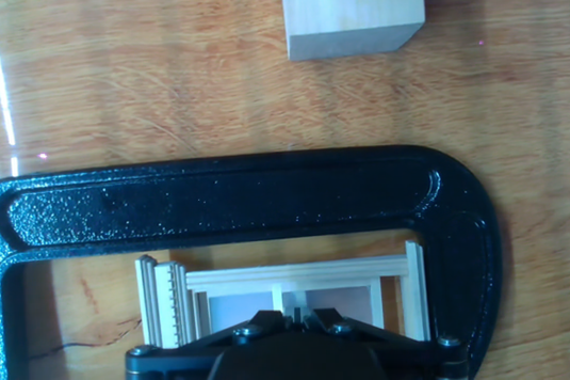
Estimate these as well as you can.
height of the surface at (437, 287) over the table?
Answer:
approximately 19 mm
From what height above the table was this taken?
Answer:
approximately 263 mm
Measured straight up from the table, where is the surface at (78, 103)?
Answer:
approximately 0 mm
